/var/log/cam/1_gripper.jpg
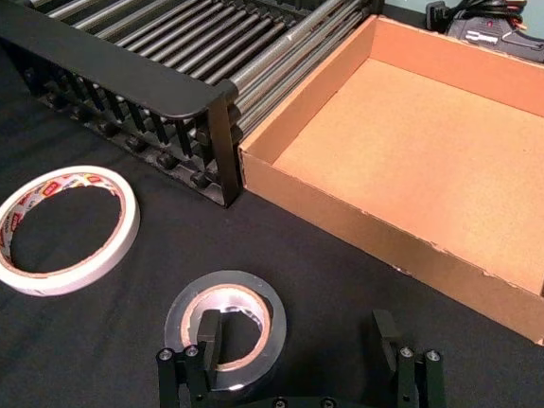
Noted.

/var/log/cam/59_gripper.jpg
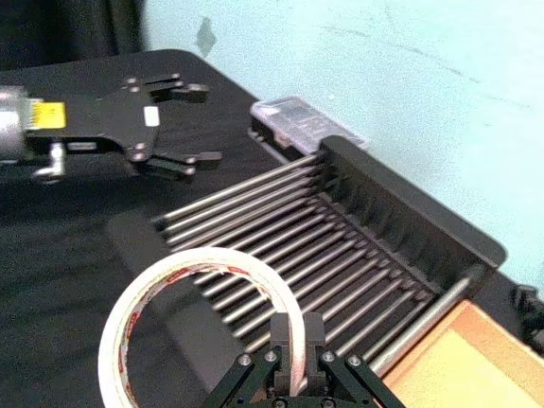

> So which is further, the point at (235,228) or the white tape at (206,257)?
That would be the point at (235,228).
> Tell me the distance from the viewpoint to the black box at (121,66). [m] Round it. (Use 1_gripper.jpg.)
Maybe 0.21 metres.
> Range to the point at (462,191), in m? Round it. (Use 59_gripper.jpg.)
Roughly 0.42 metres.
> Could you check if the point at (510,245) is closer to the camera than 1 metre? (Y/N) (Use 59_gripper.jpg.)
Y.
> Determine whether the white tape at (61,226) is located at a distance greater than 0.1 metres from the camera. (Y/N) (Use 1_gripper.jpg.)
Y.
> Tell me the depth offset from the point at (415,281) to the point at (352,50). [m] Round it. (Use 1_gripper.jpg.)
by 0.10 metres
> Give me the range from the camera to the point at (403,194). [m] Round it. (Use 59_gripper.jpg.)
Maybe 0.36 metres.
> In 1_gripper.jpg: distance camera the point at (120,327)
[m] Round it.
0.21 metres.
